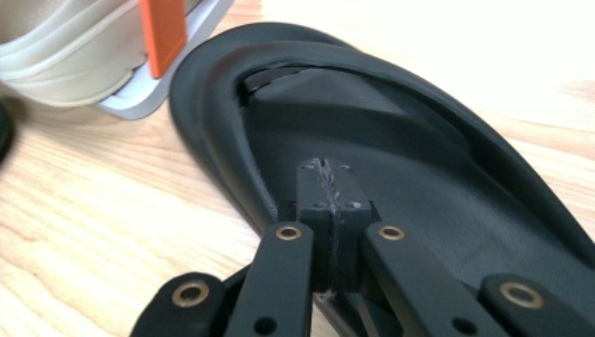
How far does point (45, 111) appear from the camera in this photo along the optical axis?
0.242 m

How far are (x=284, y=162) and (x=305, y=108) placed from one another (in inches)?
1.38

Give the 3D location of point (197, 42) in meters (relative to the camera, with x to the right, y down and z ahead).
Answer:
(-0.076, -0.095, 0.232)

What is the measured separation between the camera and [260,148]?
0.573 feet

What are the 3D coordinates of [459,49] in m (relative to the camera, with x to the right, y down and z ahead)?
(0.101, -0.073, 0.188)

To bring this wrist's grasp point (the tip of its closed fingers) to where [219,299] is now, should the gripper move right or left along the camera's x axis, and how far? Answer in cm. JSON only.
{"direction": "left", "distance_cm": 2.3}

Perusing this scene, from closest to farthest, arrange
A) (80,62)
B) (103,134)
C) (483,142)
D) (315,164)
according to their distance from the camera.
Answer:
(315,164)
(483,142)
(80,62)
(103,134)

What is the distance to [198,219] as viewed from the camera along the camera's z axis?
6.87 inches

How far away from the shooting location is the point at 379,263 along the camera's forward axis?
0.211ft

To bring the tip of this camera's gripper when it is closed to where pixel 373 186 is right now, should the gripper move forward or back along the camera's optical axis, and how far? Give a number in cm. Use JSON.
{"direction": "forward", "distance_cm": 4.2}

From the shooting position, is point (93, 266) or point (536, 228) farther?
point (93, 266)

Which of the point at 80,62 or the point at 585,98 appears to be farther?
the point at 80,62

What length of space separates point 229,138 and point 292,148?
35mm

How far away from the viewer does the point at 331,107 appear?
176mm

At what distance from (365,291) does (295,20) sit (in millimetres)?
209

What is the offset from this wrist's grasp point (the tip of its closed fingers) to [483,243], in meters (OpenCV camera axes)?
(0.065, 0.023, 0.007)

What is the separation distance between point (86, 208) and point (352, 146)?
17.2 centimetres

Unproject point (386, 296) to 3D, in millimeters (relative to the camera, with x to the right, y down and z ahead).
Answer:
(18, 26, 61)

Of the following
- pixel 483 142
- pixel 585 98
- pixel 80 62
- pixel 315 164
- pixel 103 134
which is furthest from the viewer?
pixel 103 134

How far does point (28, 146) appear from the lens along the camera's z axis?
0.750 feet

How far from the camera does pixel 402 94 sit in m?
0.168

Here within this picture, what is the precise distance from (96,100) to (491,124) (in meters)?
0.249

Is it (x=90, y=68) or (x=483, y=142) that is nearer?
(x=483, y=142)

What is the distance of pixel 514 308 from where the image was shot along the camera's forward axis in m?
0.052

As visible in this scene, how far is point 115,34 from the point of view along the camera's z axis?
0.646 feet

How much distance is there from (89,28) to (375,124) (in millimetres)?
182

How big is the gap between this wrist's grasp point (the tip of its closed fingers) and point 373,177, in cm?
5.6
